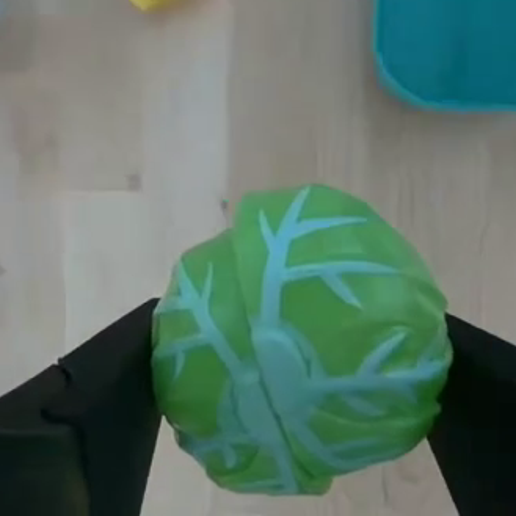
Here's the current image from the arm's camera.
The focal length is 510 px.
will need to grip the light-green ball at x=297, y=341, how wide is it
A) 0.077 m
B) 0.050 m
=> B)
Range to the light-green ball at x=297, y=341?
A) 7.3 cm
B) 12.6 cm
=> A)
